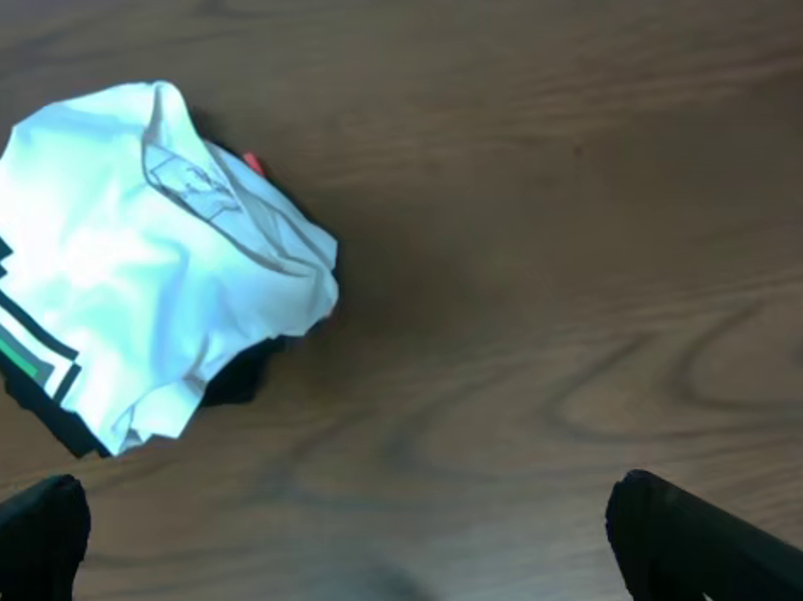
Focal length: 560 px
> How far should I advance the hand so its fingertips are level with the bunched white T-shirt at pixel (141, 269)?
Still 221 mm.
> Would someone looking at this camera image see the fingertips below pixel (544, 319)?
Yes.
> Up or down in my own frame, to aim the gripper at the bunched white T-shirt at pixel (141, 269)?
It's down in the gripper's frame.
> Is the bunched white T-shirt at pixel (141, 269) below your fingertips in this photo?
No.
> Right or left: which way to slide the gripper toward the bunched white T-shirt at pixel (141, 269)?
Looks like left.
